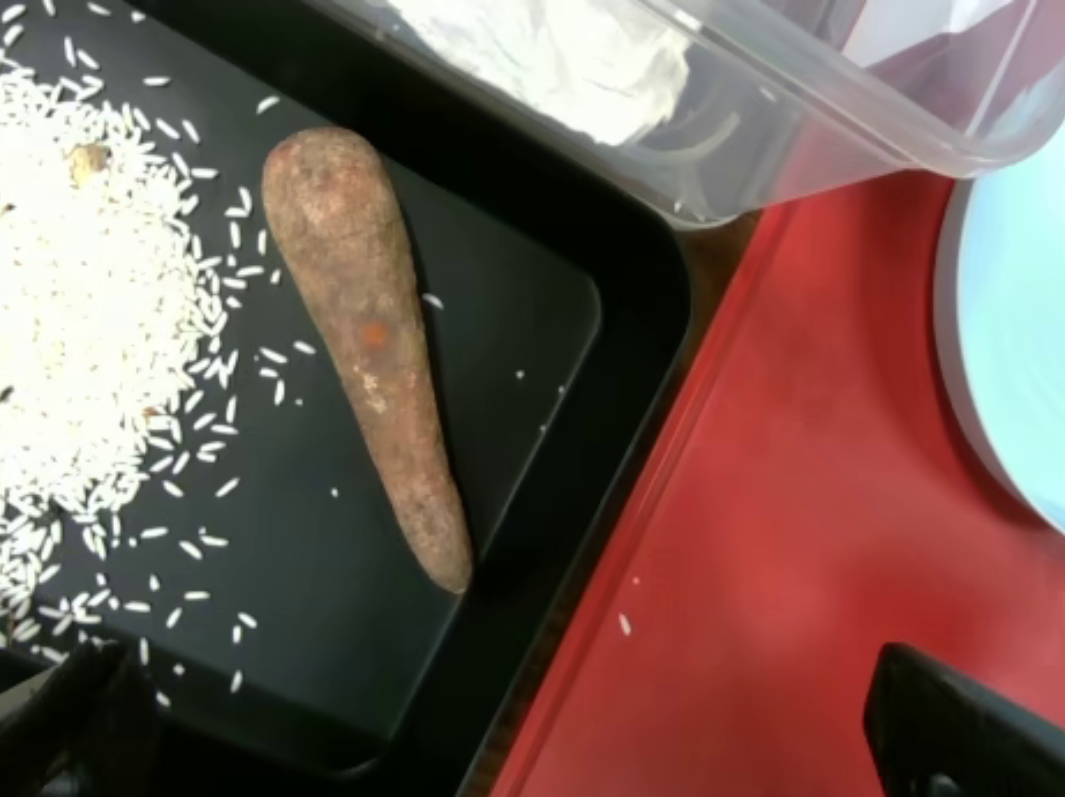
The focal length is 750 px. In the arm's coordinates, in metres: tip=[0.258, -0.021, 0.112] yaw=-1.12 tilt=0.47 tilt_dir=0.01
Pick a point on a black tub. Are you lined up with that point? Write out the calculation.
Black tub: at (336, 749)
Spot straight below the gripper: (418, 532)
Offset right in the image ≈ -0.022 m
Offset up in the image ≈ -0.065 m
Image right, in the arm's axes = (cos(yaw), sin(yaw)) = (cos(-1.12), sin(-1.12)) = (0.436, -0.900)
Image up, in the arm's axes = (-sin(yaw), cos(yaw)) = (0.900, 0.436)
Move = offset right · image right + offset up · image up = -0.022 · (0.436, -0.900) + (-0.065) · (0.900, 0.436) = (-0.068, -0.009) m
New position = tip + move = (0.258, -0.021) + (-0.068, -0.009) = (0.190, -0.030) m
Distance to move = √((-0.068)² + (-0.009)²) = 0.069 m
Lined up (within 0.02 m)? 0.069 ≥ 0.02, so no
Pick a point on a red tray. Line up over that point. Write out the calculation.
Red tray: at (823, 539)
Spot straight below the gripper: (418, 532)
Offset right in the image ≈ 0.133 m
Offset up in the image ≈ -0.009 m
Image right, in the arm's axes = (cos(yaw), sin(yaw)) = (cos(-1.12), sin(-1.12)) = (0.436, -0.900)
Image up, in the arm's axes = (-sin(yaw), cos(yaw)) = (0.900, 0.436)
Move = offset right · image right + offset up · image up = 0.133 · (0.436, -0.900) + (-0.009) · (0.900, 0.436) = (0.050, -0.124) m
New position = tip + move = (0.258, -0.021) + (0.050, -0.124) = (0.308, -0.145) m
Distance to move = √(0.050² + (-0.124)²) = 0.134 m
Already lined up (within 0.02 m)? 0.134 ≥ 0.02, so no
